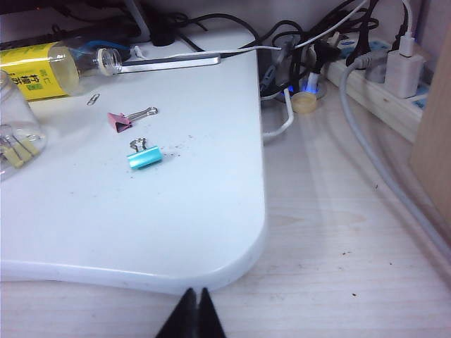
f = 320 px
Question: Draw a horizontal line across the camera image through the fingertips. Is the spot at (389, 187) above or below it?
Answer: Above

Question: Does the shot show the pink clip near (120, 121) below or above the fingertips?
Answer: Above

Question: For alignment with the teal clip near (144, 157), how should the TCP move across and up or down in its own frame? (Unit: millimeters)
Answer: Left: 64 millimeters, down: 47 millimeters

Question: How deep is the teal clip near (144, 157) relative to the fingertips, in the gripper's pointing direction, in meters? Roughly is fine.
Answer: About 0.16 meters

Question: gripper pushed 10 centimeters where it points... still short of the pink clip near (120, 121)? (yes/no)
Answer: Yes

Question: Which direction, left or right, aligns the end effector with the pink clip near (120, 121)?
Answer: Left

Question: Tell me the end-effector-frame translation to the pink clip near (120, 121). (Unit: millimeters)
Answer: Left: 104 millimeters, down: 45 millimeters, forward: 232 millimeters

